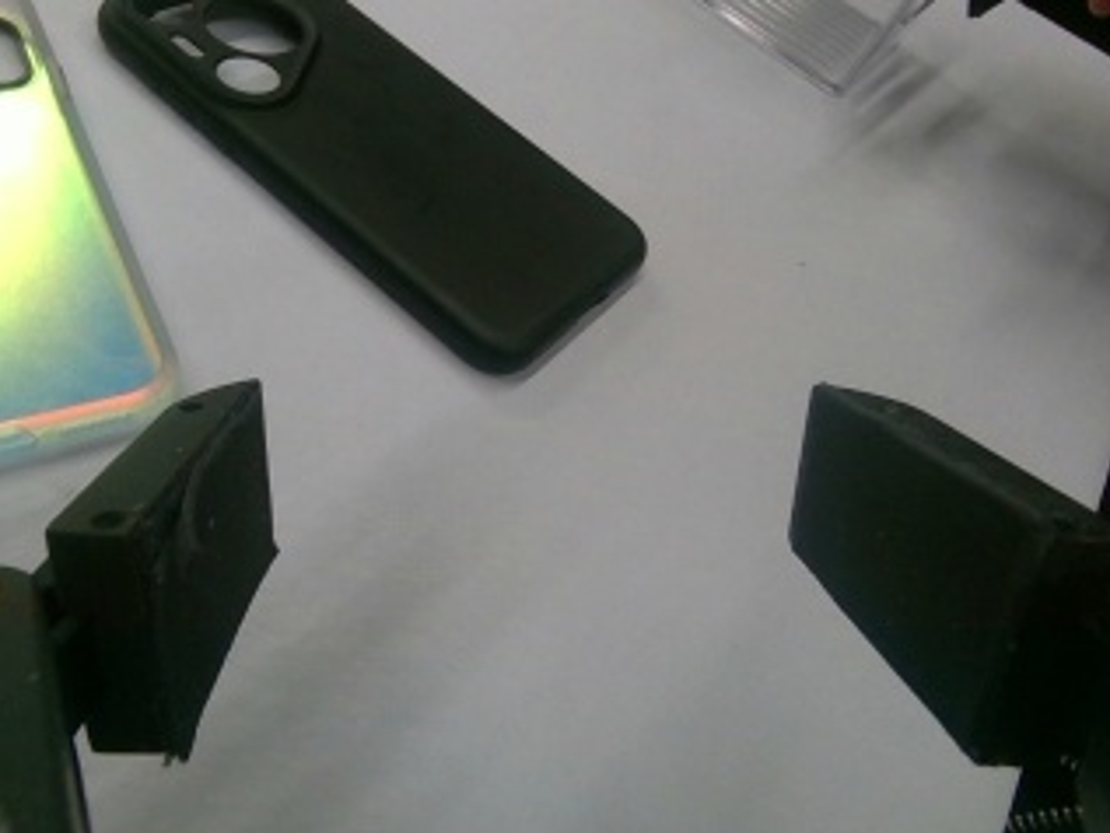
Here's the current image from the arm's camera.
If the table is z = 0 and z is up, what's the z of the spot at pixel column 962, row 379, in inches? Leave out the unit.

0.0

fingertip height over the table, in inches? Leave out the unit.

2.4

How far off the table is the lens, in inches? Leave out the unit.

5.8

